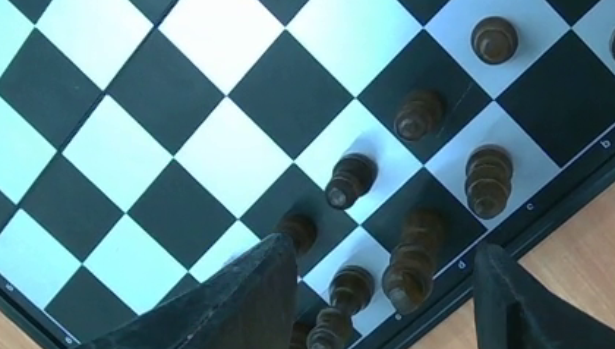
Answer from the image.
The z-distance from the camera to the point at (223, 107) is 24.8 cm.
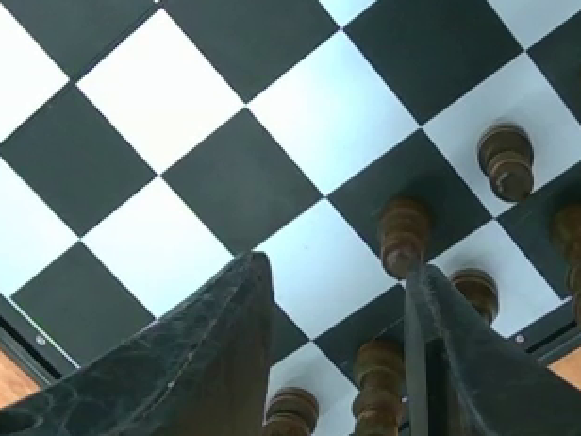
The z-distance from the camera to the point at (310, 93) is 22.8 cm.
